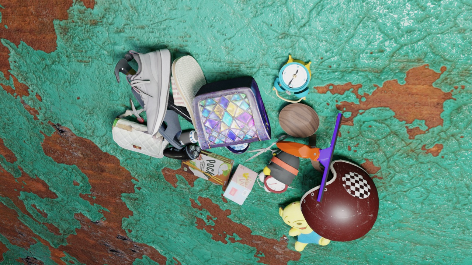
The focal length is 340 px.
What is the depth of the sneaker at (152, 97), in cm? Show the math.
Opposite edges: (152, 51), (151, 135)
True span across the line of sight ≈ 24.9 cm
Apparent span = sqrt((152 - 151)^2 + (135 - 51)^2) = 84 px
Distance from the camera = focal length * true span / apparent span = 340 * 24.9 / 84 = 100.8 cm
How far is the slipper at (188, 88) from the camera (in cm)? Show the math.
Opposite edges: (194, 58), (194, 129)
True span across the line of sight ≈ 21.8 cm
Apparent span = 129 - 58 = 71 px
Distance from the camera = focal length * true span / apparent span = 340 * 21.8 / 71 = 104.4 cm
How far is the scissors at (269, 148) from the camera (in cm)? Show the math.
Opposite edges: (245, 161), (287, 135)
True span across the line of sight ≈ 15.7 cm
Apparent span = sqrt((287 - 245)^2 + (161 - 135)^2) = 49 px
Distance from the camera = focal length * true span / apparent span = 340 * 15.7 / 49 = 108.9 cm
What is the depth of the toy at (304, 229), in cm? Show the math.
Opposite edges: (298, 201), (318, 244)
True span across the line of sight ≈ 17.2 cm
Apparent span = sqrt((318 - 298)^2 + (244 - 201)^2) = 47 px
Distance from the camera = focal length * true span / apparent span = 340 * 17.2 / 47 = 124.4 cm
